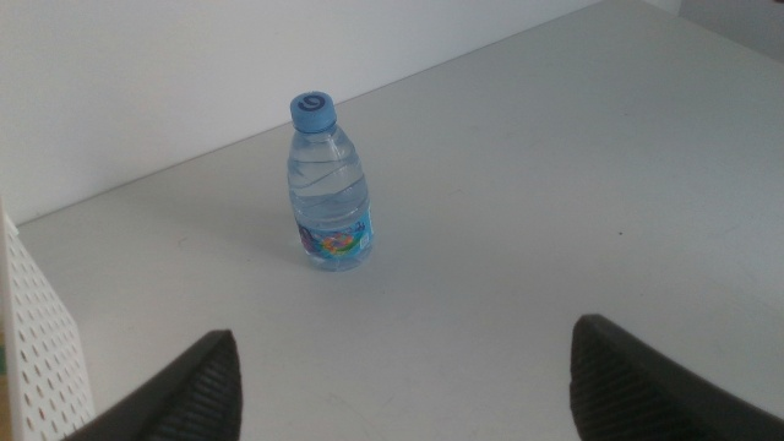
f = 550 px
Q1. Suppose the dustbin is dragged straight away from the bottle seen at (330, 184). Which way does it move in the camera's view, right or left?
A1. left

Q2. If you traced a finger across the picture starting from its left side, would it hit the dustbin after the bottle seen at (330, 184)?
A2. no

